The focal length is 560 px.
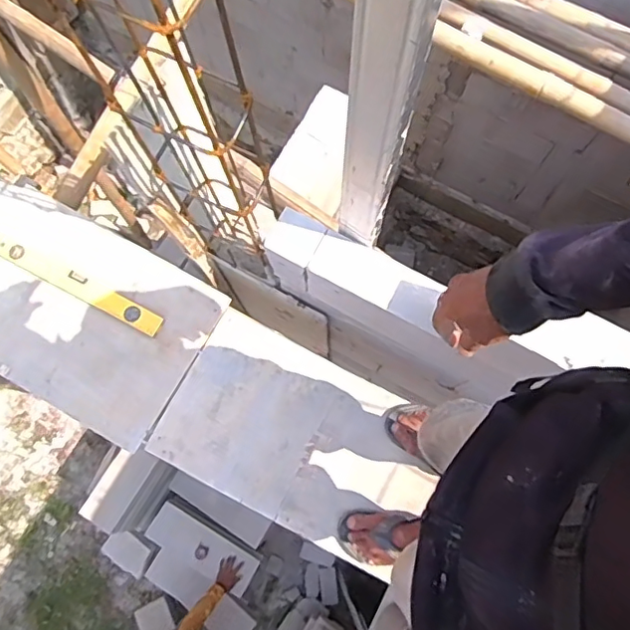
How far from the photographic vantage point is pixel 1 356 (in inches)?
52.32

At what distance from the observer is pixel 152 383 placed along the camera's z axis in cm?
130.0

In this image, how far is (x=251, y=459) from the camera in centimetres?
127.4

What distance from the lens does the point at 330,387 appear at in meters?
1.316

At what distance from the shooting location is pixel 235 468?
1268 millimetres

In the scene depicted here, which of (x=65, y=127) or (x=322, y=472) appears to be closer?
(x=322, y=472)

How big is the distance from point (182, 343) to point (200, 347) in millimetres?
43

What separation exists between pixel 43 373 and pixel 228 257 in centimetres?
50.6

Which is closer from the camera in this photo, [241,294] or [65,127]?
[241,294]

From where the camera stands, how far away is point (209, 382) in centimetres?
130.5

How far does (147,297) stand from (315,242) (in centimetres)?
48.1

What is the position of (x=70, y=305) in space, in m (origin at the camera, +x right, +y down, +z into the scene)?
(-0.587, -0.025, 1.354)

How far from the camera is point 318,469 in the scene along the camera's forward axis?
126.4cm

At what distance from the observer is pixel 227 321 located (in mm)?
1353

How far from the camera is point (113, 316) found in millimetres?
1347

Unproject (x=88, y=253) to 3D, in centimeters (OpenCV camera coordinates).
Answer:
(-55.4, -15.1, 137.1)

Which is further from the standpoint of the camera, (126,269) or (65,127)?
(65,127)

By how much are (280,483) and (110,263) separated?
2.172ft

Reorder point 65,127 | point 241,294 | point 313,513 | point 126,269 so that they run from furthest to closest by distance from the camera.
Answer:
point 65,127
point 241,294
point 126,269
point 313,513

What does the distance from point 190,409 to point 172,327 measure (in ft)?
0.650

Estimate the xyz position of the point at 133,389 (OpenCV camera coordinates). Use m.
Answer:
(-0.415, 0.170, 1.299)

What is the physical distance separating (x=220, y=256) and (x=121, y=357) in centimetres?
34.5

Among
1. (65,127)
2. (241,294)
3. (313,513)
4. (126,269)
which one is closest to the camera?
(313,513)
